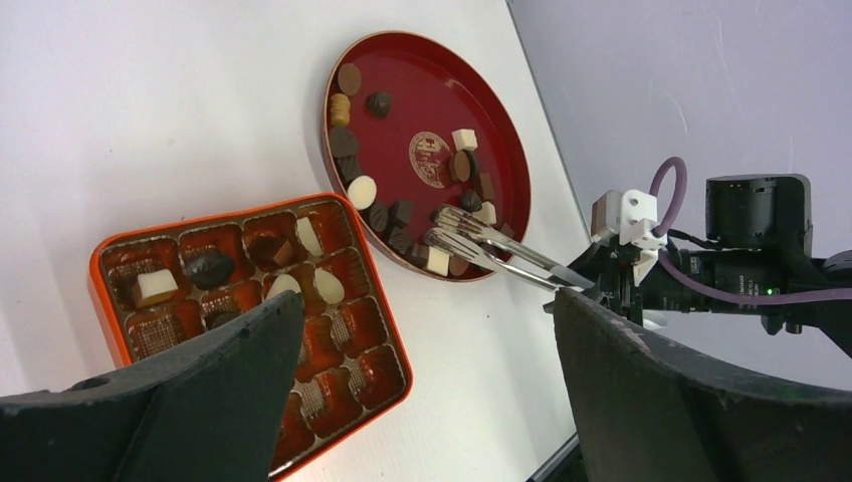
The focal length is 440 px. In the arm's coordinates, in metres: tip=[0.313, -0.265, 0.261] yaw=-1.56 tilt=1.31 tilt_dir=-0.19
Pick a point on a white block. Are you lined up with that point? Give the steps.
White block: at (155, 286)
Going straight down, the gripper lands at: (232, 356)
Offset right in the picture ≈ -0.064 m
Offset up in the picture ≈ 0.037 m
Picture right, in the arm's axes = (cos(yaw), sin(yaw)) = (cos(-1.56), sin(-1.56)) = (0.011, -1.000)
Picture up, in the arm's axes = (-sin(yaw), cos(yaw)) = (1.000, 0.011)
Move = offset right · picture right + offset up · picture up = -0.064 · (0.011, -1.000) + 0.037 · (1.000, 0.011) = (0.036, 0.064) m
Goal = tip + move = (0.313, -0.265) + (0.036, 0.064) = (0.349, -0.201) m
Distance to move = √(0.036² + 0.064²) = 0.073 m
Lined up (within 0.02 m)? 0.073 ≥ 0.02, so no
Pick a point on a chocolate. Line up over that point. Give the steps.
Chocolate: at (380, 97)
Going straight down, the gripper lands at: (232, 356)
Offset right in the picture ≈ 0.103 m
Offset up in the picture ≈ 0.275 m
Picture right, in the arm's axes = (cos(yaw), sin(yaw)) = (cos(-1.56), sin(-1.56)) = (0.011, -1.000)
Picture up, in the arm's axes = (-sin(yaw), cos(yaw)) = (1.000, 0.011)
Move = offset right · picture right + offset up · picture up = 0.103 · (0.011, -1.000) + 0.275 · (1.000, 0.011) = (0.276, -0.100) m
Goal = tip + move = (0.313, -0.265) + (0.276, -0.100) = (0.589, -0.365) m
Distance to move = √(0.276² + (-0.100)²) = 0.294 m
Lined up before the move (within 0.02 m)? 0.294 ≥ 0.02, so no
